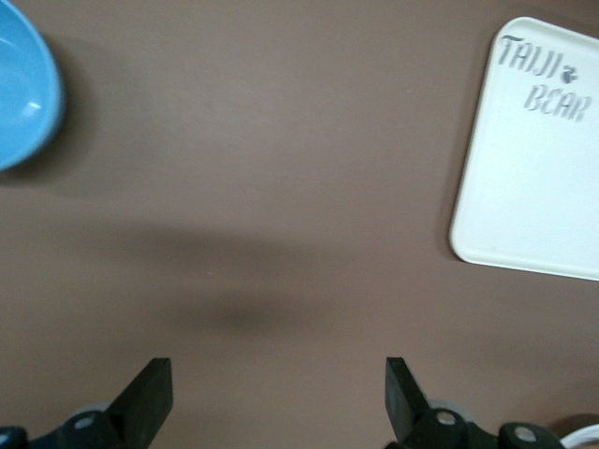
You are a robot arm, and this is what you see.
Projected onto the approach axis, the distance from the fingertips to the blue bowl located at (32,93) comes to 14.0 centimetres.
The sideways and vertical offset from the gripper's axis to the blue bowl located at (32,93) is 20.8 centimetres to the left and 16.0 centimetres up.
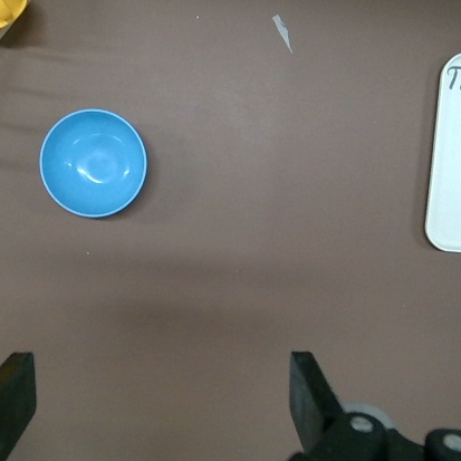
Projected onto the approach axis, the distance from the fingertips to the blue bowl located at (94,160) comes to 42.1 centimetres.
The sideways and vertical offset from the gripper's axis to the blue bowl located at (94,160) is 12.0 centimetres to the left and 7.6 centimetres up.
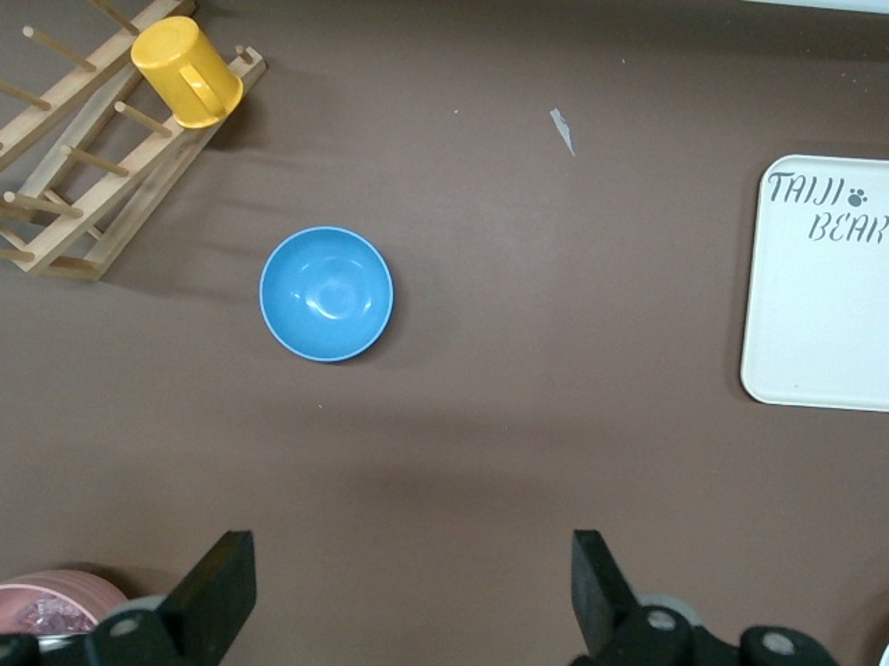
Projected onto the approach axis, the distance from the fingertips to the blue bowl located at (325,285) comes to 41.9 centimetres.
The sideways and vertical offset from the gripper's axis to the blue bowl located at (325,285) is 12.2 centimetres to the left and 8.3 centimetres up.
